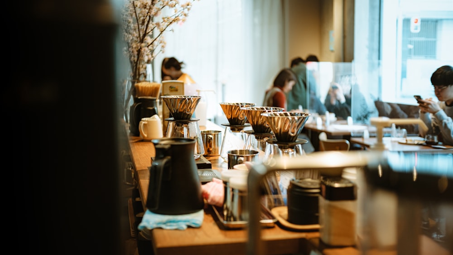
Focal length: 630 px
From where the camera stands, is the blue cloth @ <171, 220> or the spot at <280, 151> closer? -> The blue cloth @ <171, 220>
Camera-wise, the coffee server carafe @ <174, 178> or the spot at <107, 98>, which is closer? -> The spot at <107, 98>
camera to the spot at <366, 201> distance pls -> Approx. 111 cm
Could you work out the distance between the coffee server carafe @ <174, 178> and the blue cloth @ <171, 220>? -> Approx. 10 cm
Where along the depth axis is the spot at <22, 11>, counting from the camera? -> Approx. 88 cm
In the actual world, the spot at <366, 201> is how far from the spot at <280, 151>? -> Approx. 58 cm
